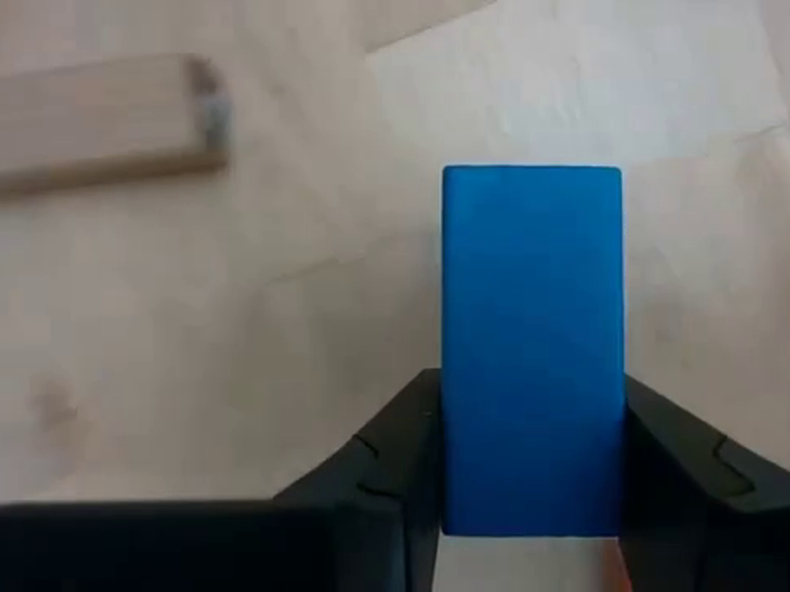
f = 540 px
the longer blue bar longest visible dimension (cm): 5.9
the longer blue bar width, estimated (cm): 2.9
